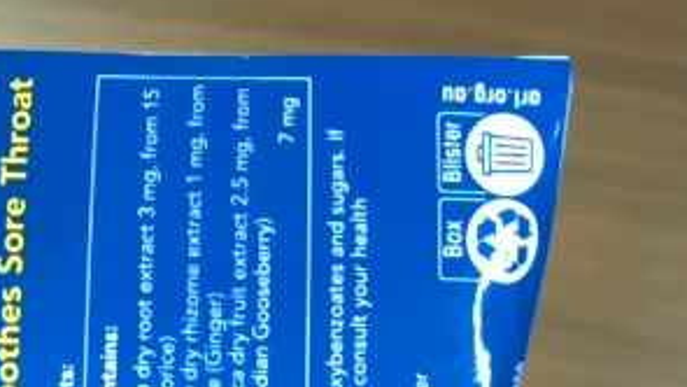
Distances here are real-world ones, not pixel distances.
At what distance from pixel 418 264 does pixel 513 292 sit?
1.0cm

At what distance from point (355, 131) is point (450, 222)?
0.55 inches

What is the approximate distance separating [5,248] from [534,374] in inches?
10.40

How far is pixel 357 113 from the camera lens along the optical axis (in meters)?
0.083

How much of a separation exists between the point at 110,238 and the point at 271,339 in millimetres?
20

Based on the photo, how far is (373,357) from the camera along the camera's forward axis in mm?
80

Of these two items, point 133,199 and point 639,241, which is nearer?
point 133,199

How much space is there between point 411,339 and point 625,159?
0.862 feet

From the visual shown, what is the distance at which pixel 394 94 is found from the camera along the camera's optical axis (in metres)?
0.084

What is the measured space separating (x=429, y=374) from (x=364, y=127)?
0.089ft

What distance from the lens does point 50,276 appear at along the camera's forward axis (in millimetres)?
77

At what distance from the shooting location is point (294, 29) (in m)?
0.325

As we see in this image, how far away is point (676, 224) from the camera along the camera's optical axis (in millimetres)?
318

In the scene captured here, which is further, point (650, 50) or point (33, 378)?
point (650, 50)

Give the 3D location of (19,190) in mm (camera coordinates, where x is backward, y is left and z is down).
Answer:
(-77, 35, 0)

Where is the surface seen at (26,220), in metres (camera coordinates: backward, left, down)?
(-0.077, 0.034, 0.003)

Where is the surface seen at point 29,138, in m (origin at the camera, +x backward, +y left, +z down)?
(-0.078, 0.034, -0.006)

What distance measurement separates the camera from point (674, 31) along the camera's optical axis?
0.329m

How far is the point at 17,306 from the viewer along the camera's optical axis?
0.076 m

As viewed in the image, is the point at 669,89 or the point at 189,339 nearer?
the point at 189,339

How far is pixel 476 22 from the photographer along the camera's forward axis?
327mm
